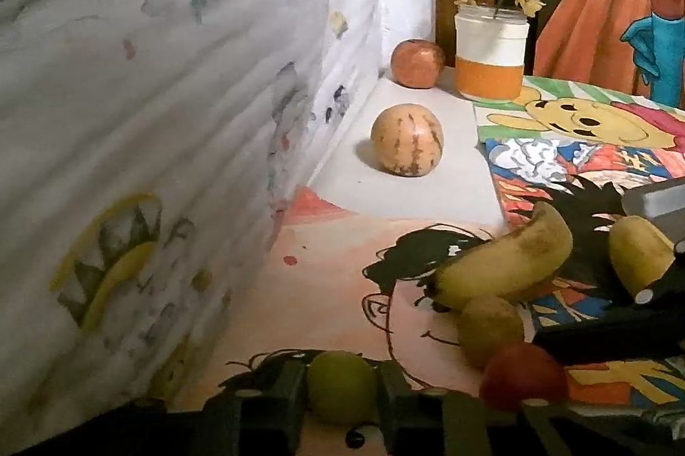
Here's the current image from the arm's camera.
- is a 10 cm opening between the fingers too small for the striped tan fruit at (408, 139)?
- no
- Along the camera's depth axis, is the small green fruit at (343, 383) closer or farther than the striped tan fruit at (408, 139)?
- closer
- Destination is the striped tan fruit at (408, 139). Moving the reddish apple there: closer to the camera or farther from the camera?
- closer
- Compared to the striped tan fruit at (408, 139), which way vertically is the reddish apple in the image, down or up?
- up
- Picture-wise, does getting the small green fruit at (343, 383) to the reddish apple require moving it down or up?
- up
